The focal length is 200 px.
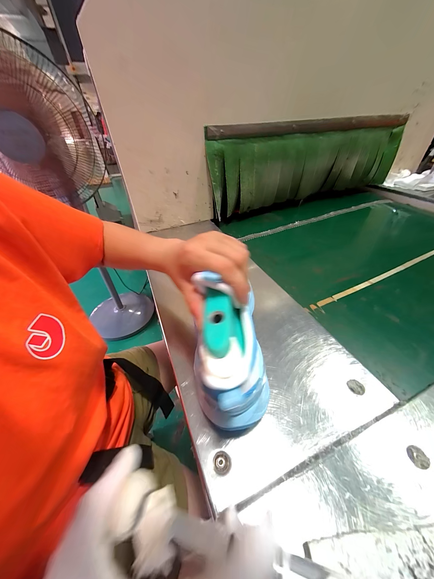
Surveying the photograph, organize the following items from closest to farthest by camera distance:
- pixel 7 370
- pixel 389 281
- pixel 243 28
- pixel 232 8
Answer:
pixel 7 370
pixel 232 8
pixel 243 28
pixel 389 281

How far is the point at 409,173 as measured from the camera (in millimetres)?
883

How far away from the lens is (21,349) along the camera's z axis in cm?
18.0

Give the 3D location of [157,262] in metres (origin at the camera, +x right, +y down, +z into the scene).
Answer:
(-0.079, -0.036, 0.268)

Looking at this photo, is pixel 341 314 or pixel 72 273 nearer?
pixel 72 273

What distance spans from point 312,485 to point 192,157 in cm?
64.6

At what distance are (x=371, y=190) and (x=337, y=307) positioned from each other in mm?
789

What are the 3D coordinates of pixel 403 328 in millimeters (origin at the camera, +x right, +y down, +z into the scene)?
(327, 68, 355)

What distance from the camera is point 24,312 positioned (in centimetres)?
19.0

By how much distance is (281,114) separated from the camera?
53.0 cm

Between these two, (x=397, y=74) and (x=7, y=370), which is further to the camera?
(x=397, y=74)

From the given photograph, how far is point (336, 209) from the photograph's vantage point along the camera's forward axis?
2.482ft

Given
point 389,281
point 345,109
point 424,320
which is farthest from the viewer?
point 345,109

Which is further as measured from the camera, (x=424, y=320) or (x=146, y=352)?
(x=146, y=352)

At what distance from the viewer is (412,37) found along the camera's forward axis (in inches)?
20.95

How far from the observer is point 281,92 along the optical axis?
0.422 metres

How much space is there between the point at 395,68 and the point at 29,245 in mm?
1042

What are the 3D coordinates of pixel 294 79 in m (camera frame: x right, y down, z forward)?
(0.144, -0.388, 0.375)

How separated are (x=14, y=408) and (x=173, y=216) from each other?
54.2 centimetres

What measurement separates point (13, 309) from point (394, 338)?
0.510 metres

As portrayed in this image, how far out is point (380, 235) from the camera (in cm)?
72.5

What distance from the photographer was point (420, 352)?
0.317 metres

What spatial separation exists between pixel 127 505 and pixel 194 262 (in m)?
0.179
